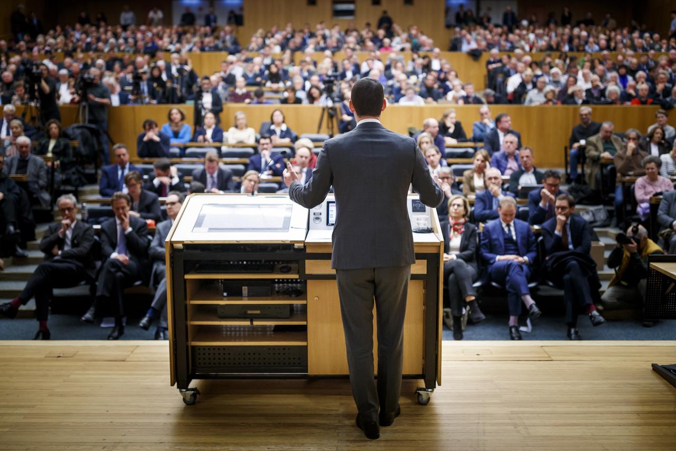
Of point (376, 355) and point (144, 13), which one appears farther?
point (144, 13)

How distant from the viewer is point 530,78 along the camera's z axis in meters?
9.96

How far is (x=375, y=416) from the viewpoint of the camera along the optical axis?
2506 millimetres

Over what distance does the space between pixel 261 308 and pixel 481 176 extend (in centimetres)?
367

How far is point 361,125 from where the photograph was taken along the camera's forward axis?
95.1 inches

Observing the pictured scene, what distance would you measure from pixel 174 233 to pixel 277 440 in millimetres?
1004

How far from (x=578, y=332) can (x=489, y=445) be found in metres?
2.24

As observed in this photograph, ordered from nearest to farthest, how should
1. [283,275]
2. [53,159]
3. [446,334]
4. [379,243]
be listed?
[379,243]
[283,275]
[446,334]
[53,159]

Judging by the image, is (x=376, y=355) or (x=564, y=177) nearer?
(x=376, y=355)

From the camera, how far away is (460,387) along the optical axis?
9.79 feet

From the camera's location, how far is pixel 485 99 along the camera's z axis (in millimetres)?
9539

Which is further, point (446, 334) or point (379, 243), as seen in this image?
point (446, 334)

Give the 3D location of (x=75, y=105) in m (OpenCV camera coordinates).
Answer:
(-3.61, -1.65, 8.75)

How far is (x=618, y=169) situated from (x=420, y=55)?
21.0 ft

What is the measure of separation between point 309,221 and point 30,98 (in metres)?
6.55

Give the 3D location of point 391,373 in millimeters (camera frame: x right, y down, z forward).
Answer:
(210, 586, 2516)

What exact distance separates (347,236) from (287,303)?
0.64 m

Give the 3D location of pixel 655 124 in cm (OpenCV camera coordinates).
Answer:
(370, -117, 742)

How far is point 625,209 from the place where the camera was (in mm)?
6094

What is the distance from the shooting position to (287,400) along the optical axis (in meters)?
2.87

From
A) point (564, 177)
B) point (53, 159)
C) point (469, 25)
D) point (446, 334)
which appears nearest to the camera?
point (446, 334)

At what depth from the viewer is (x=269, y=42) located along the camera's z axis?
12727mm

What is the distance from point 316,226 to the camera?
2951 mm
